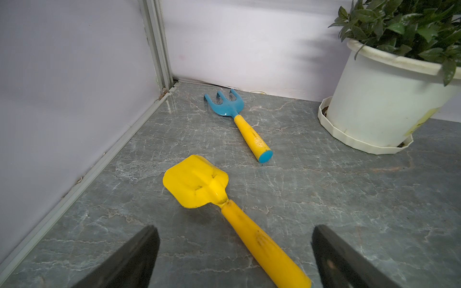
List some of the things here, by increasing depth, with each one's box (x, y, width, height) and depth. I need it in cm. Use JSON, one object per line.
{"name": "yellow toy shovel", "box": [163, 155, 148, 133], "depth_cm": 20.1}
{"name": "white plant pot", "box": [326, 40, 135, 108], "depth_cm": 23.2}
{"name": "blue garden hand fork", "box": [205, 89, 68, 74], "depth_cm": 24.7}

